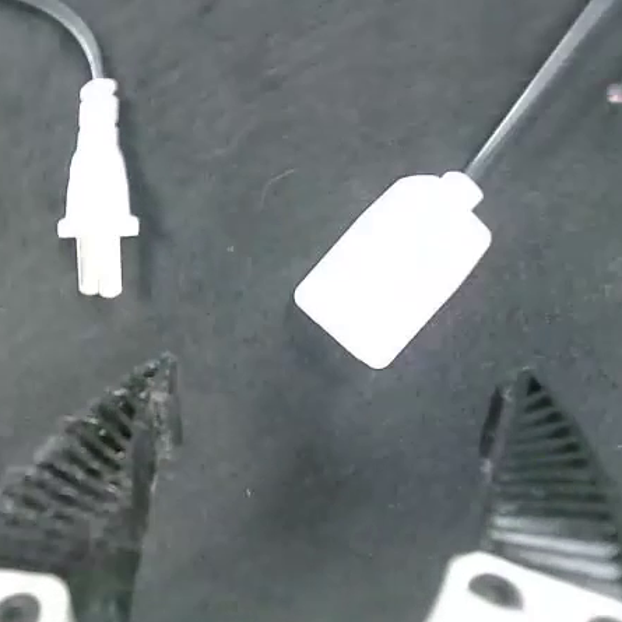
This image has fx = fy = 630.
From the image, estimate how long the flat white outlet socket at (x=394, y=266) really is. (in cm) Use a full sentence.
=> The longest visible dimension of the flat white outlet socket at (x=394, y=266) is 6.2cm.
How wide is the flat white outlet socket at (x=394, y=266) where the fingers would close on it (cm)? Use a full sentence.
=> The real-world width of the flat white outlet socket at (x=394, y=266) is close to 3.4cm.
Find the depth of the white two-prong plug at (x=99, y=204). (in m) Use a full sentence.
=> The depth of the white two-prong plug at (x=99, y=204) is 0.170m.
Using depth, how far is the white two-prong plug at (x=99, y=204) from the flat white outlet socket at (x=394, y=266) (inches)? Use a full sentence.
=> Between the white two-prong plug at (x=99, y=204) and the flat white outlet socket at (x=394, y=266), the distance is 3.2in.
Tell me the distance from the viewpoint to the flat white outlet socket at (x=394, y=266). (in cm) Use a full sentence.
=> Along the camera's viewing axis, the flat white outlet socket at (x=394, y=266) is 17.5cm out.
